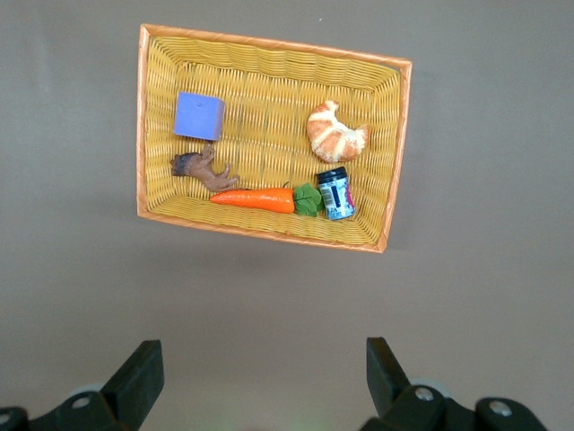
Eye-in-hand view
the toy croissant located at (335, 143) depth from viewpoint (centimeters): 53
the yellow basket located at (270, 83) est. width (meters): 0.39
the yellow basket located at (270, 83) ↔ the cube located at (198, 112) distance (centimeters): 13
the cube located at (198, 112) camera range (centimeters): 52
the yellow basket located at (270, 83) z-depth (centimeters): 56
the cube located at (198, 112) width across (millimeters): 68
